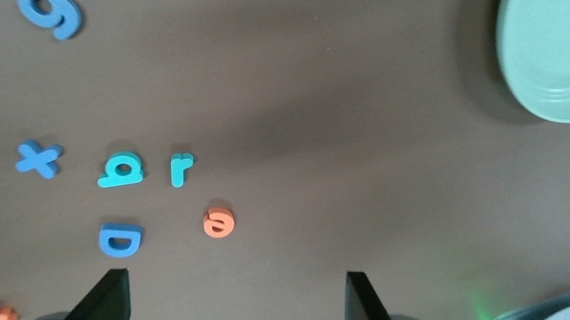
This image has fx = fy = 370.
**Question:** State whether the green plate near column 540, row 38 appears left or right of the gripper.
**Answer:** right

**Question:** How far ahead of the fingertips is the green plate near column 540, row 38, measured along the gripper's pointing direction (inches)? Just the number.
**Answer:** 5.4

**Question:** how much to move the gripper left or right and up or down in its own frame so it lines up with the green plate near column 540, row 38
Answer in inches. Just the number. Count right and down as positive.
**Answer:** [8.9, -5.0]

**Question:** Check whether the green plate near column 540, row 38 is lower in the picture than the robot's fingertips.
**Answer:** no

